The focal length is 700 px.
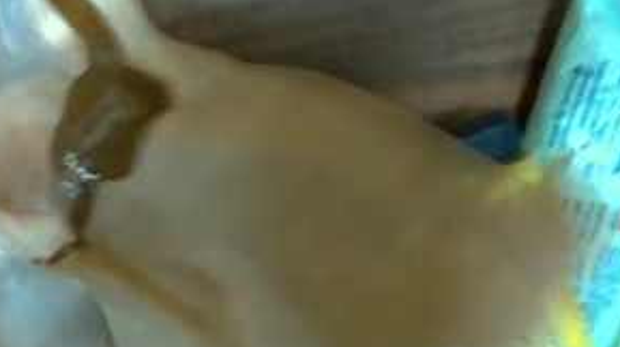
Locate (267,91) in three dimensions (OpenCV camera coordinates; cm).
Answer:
(-0.9, -1.7, 14.6)

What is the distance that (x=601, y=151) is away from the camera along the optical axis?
0.145 metres

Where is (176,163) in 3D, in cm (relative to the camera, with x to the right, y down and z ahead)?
(-2.8, -0.2, 14.5)

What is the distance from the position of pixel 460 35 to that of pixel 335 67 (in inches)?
1.11

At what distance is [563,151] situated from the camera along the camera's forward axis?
0.147 meters

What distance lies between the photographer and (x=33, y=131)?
5.83 inches

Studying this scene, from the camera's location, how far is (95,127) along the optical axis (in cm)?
14.8

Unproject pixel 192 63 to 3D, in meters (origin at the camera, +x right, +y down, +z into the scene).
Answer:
(-0.026, -0.024, 0.150)

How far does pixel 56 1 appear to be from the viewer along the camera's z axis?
14.4cm

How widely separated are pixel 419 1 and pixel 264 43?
1.37 inches

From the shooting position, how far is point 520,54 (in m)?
0.159

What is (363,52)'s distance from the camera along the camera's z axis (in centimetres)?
15.6

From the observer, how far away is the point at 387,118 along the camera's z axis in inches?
5.81

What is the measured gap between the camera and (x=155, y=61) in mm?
149
